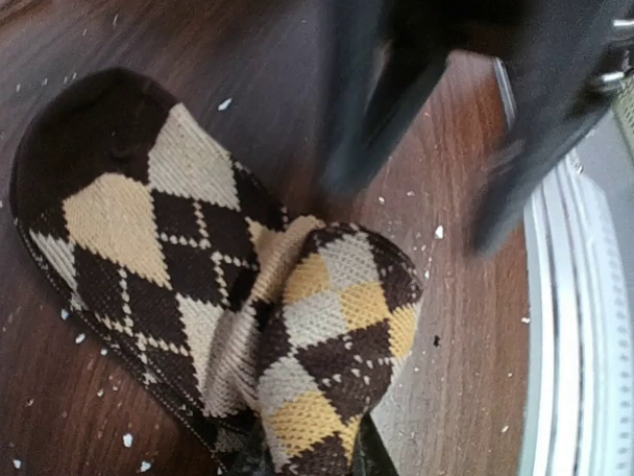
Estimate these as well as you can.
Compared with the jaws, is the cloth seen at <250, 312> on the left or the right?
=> left
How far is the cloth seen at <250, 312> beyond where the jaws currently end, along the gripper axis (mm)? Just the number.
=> 14
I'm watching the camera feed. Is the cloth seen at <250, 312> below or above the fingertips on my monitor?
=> above
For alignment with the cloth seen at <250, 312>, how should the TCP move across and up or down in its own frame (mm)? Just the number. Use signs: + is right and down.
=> [-17, -30]
